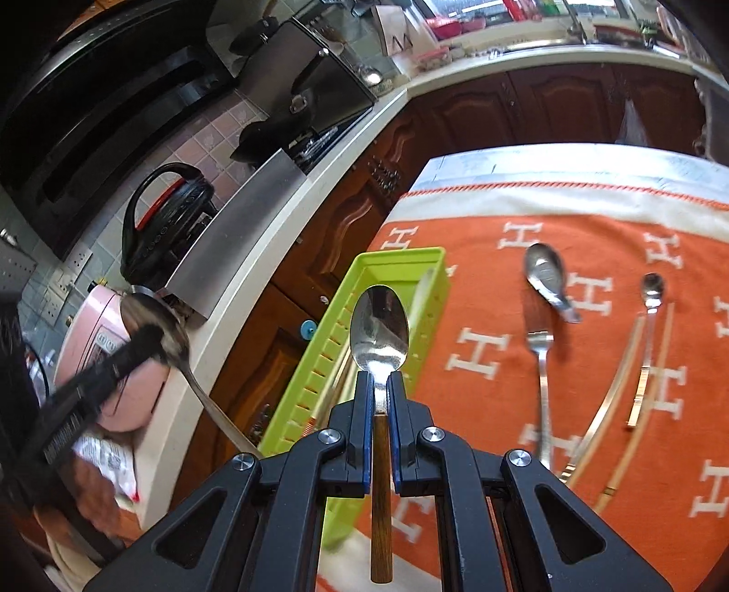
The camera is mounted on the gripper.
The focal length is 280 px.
### For this image, determine the depth of the spot at x=604, y=353. (in centimetres)
about 17 cm

### What's the distance from my viewpoint to the spot at x=208, y=253 (centimetres)?
about 38 cm

### what is distance of the spot at x=223, y=373 to the camera
(in centimetres)
about 37 cm

### Measure the straight-line distance from the spot at x=604, y=353 to the spot at x=209, y=159. (in centimetres)
about 115 cm

### Which is more close to camera, the spot at x=517, y=366 or the spot at x=293, y=415?
the spot at x=517, y=366

### Compare the depth of the spot at x=209, y=159 and the spot at x=192, y=314; which is closer to the camera?
the spot at x=192, y=314

